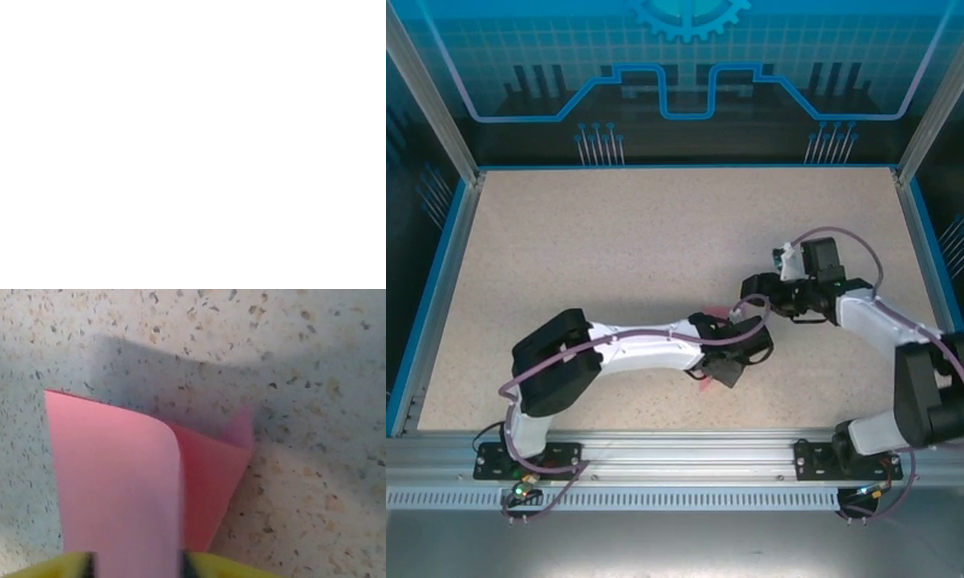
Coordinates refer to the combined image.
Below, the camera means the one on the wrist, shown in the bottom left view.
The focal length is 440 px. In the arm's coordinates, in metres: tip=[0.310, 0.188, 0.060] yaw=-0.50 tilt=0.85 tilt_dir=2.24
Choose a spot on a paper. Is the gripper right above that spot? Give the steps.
Paper: at (113, 475)
Where the gripper would land: (266, 508)
Error right in the picture ≈ -0.057 m
Error up in the picture ≈ 0.001 m
Picture right, in the arm's axes = (cos(yaw), sin(yaw)) = (cos(-0.50), sin(-0.50)) = (0.878, -0.479)
Picture up, in the arm's axes = (-sin(yaw), cos(yaw)) = (0.479, 0.878)
Move = error right × picture right + error up × picture up = -0.057 × (0.878, -0.479) + 0.001 × (0.479, 0.878) = (-0.050, 0.028) m
New position = tip + move = (0.310, 0.188) + (-0.050, 0.028) = (0.260, 0.216) m
Distance to move = √((-0.050)² + 0.028²) = 0.057 m
Lined up (within 0.02 m)? 0.057 ≥ 0.02, so no
